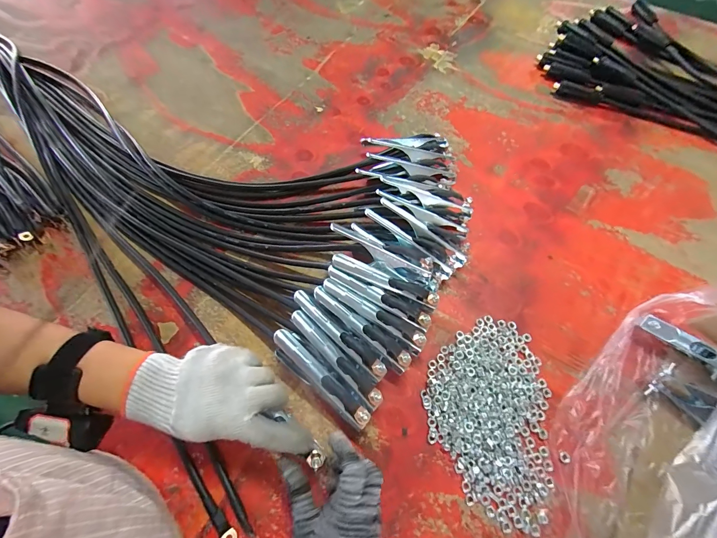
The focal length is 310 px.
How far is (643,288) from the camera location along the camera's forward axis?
1.373 feet

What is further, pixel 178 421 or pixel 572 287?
pixel 572 287

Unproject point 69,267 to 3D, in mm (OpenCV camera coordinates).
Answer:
(-424, -1, 451)

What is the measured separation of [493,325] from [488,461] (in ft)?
0.50

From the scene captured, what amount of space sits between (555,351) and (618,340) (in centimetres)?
7.8

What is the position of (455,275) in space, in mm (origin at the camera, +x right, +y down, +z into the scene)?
(133, 9, 421)

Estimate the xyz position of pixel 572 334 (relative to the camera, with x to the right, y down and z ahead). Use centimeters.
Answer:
(26.9, 8.2, 38.6)

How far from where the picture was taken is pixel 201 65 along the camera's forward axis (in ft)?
2.06

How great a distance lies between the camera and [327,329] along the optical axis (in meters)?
0.35

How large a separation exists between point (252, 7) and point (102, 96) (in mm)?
381

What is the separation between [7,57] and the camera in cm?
60.8

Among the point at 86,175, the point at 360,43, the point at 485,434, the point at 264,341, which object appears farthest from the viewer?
the point at 360,43

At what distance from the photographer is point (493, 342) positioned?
0.38 metres

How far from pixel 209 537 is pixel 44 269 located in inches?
17.07

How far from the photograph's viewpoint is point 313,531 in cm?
25.9

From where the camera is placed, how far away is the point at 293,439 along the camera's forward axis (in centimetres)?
28.6

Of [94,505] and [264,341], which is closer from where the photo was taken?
[94,505]

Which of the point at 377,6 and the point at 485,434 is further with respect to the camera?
the point at 377,6

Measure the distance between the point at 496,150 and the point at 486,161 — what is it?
29 mm

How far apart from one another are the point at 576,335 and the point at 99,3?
3.868 feet

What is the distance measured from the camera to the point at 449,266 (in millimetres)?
398

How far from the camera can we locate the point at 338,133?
0.54 meters

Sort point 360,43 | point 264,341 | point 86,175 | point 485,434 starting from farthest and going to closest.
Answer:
point 360,43
point 86,175
point 264,341
point 485,434
